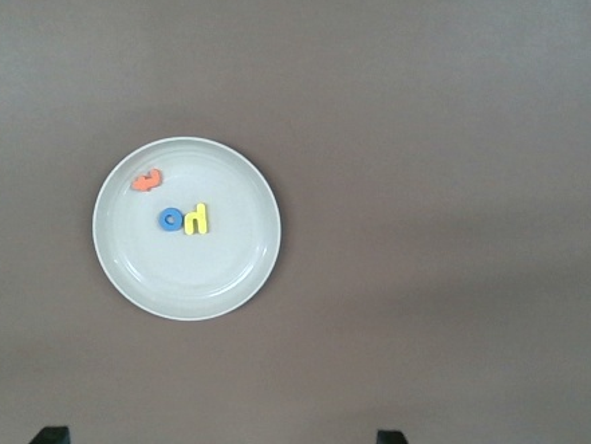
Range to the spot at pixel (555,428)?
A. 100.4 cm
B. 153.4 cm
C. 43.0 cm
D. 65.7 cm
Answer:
D. 65.7 cm
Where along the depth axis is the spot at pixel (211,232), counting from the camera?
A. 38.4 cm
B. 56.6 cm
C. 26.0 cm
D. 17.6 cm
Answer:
B. 56.6 cm
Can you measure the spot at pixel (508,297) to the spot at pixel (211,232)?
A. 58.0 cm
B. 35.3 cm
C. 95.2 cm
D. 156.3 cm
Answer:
B. 35.3 cm
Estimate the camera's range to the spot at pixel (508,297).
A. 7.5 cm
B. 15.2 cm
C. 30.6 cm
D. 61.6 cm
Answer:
D. 61.6 cm
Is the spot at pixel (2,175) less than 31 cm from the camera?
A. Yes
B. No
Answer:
B. No
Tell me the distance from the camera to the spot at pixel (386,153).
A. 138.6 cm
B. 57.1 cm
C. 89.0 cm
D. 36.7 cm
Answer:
B. 57.1 cm
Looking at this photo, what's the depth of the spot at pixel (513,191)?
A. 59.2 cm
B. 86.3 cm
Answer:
A. 59.2 cm
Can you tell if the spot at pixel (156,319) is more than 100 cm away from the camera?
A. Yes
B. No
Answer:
B. No
